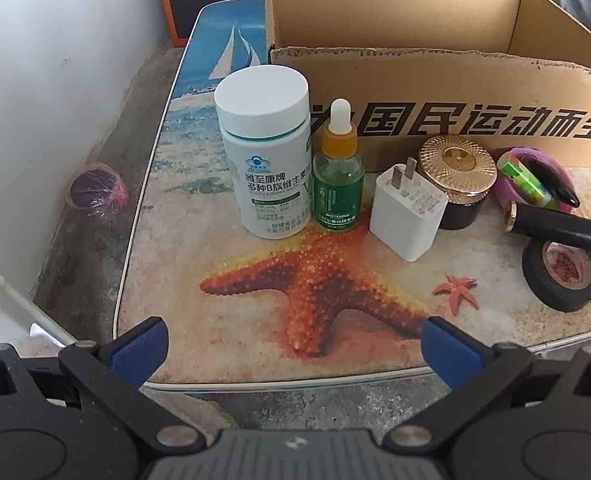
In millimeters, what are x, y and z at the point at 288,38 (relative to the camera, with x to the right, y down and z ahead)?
(-9, -236, 421)

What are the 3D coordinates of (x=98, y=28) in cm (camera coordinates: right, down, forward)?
(-62.1, -66.0, 99.9)

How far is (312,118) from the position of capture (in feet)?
0.869

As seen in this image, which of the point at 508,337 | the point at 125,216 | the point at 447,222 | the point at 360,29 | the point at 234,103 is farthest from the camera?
the point at 125,216

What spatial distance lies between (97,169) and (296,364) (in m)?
0.895

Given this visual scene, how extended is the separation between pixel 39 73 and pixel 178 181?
79.7 centimetres

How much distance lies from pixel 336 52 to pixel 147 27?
1457 millimetres

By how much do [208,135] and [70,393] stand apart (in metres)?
0.306

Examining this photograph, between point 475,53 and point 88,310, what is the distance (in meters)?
0.870

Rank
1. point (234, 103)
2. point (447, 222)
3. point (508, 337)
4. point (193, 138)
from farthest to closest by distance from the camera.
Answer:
1. point (193, 138)
2. point (447, 222)
3. point (508, 337)
4. point (234, 103)

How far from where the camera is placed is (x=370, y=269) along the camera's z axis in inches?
10.43

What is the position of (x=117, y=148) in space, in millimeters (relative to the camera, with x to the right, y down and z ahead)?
(-541, -275, 1096)

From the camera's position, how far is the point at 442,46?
1.412 feet

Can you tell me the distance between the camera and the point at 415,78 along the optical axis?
237 mm

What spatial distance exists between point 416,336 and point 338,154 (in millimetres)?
122

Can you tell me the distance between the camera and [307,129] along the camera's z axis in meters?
0.219

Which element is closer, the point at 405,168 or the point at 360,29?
the point at 405,168

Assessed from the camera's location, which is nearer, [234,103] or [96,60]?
[234,103]

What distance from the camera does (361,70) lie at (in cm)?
23.2

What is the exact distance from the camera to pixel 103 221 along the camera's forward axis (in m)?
0.929

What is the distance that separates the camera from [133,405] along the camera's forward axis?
67mm

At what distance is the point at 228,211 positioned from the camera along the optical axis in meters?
0.300
